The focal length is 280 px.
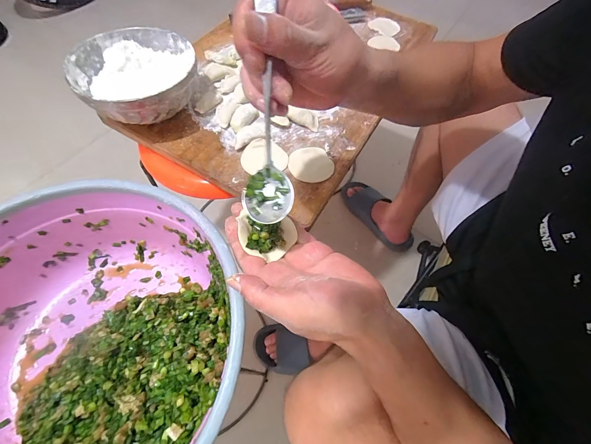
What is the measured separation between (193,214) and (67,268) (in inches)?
7.70

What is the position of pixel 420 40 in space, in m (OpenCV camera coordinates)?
(0.265, -0.387, 0.594)

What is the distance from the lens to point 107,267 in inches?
13.55

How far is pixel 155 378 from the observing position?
9.74 inches

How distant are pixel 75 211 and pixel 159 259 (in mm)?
103

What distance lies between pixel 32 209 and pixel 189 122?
0.236 metres

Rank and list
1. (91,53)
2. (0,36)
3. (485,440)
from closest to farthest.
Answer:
1. (485,440)
2. (91,53)
3. (0,36)

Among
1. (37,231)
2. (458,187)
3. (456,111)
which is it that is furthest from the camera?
(458,187)

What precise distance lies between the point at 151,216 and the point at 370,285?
0.797ft

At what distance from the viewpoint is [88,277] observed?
337mm

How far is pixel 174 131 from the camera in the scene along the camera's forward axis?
42.7 cm

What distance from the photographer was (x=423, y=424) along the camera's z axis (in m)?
0.214

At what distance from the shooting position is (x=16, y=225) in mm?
275

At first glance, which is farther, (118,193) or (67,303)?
(67,303)

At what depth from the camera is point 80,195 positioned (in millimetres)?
285

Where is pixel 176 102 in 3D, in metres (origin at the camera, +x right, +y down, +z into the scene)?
(-0.168, -0.167, 0.388)

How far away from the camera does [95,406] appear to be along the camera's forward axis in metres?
0.251

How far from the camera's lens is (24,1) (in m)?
1.306

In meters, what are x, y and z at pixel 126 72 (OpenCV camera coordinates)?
(-0.263, -0.232, 0.429)

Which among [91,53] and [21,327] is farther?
[91,53]

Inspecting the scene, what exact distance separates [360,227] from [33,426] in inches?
34.10

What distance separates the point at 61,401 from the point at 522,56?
56.8cm
